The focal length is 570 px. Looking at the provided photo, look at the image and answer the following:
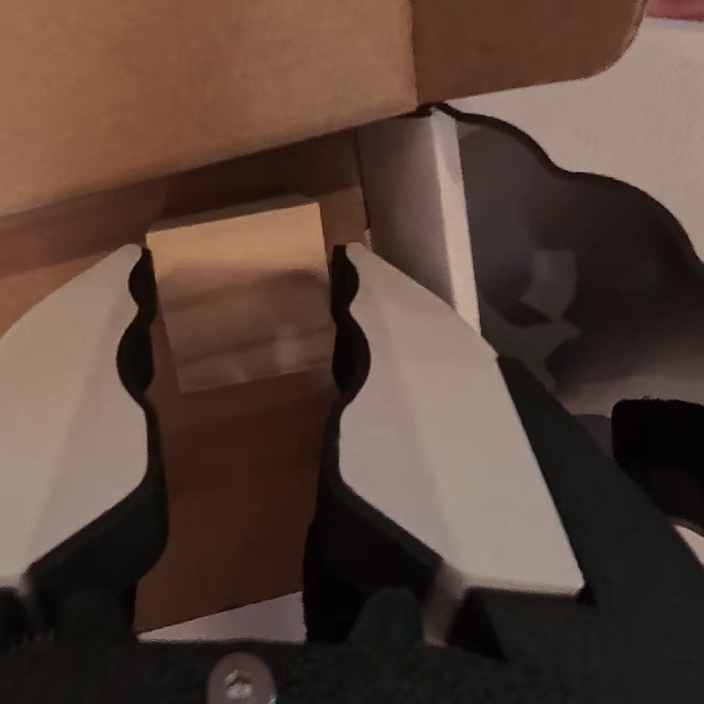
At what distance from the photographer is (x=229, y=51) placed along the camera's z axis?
0.295 feet

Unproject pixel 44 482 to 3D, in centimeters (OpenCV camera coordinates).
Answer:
(-3.9, 1.6, 6.8)

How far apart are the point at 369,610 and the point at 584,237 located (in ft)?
0.515

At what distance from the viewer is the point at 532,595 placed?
2.66 inches

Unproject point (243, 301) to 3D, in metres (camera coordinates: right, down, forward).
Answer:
(-0.026, -0.012, 0.127)

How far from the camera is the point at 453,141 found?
0.375 ft

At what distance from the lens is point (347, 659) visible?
55mm

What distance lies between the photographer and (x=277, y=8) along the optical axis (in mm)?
88

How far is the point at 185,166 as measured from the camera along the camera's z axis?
102 millimetres

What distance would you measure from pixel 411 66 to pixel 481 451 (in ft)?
0.224

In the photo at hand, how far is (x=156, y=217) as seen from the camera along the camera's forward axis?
15.1cm

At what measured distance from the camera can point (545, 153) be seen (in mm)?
105

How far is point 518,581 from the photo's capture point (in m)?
0.068

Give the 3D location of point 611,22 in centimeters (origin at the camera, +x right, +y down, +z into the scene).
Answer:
(2.8, -3.8, 6.7)
